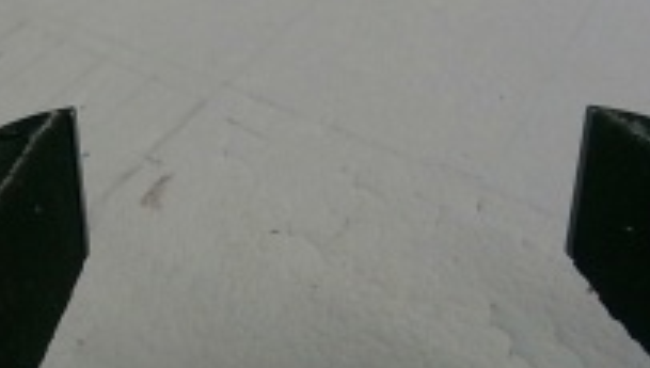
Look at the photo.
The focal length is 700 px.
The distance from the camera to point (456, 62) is 19 centimeters.
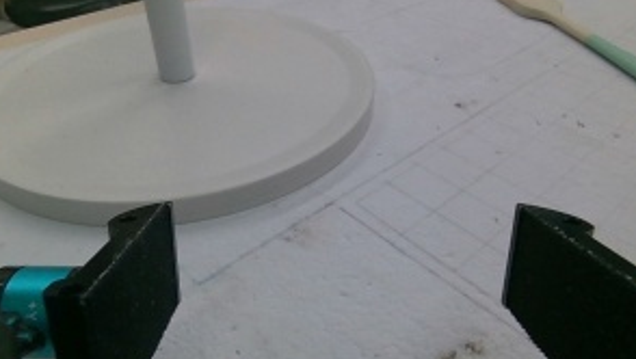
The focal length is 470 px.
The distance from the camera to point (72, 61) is 27 centimeters.
